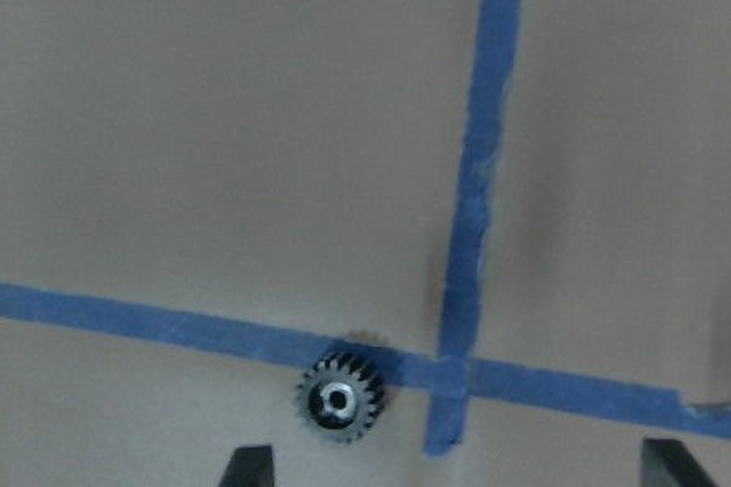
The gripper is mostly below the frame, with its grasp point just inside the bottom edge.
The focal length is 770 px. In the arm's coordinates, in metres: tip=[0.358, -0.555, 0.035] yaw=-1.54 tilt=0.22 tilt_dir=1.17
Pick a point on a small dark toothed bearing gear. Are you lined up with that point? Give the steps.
Small dark toothed bearing gear: at (340, 393)
Spot straight below the gripper: (472, 420)
Error right in the picture ~ -0.034 m
Error up in the picture ~ 0.007 m
Picture right, in the arm's axes = (cos(yaw), sin(yaw)) = (cos(-1.54), sin(-1.54)) = (0.031, -1.000)
Picture up, in the arm's axes = (-sin(yaw), cos(yaw)) = (1.000, 0.031)
Move = error right * picture right + error up * picture up = -0.034 * (0.031, -1.000) + 0.007 * (1.000, 0.031) = (0.006, 0.034) m
New position = tip + move = (0.358, -0.555) + (0.006, 0.034) = (0.364, -0.521) m
Distance to move = sqrt(0.006**2 + 0.034**2) = 0.035 m
Lined up (within 0.02 m)? 0.035 >= 0.02, so no
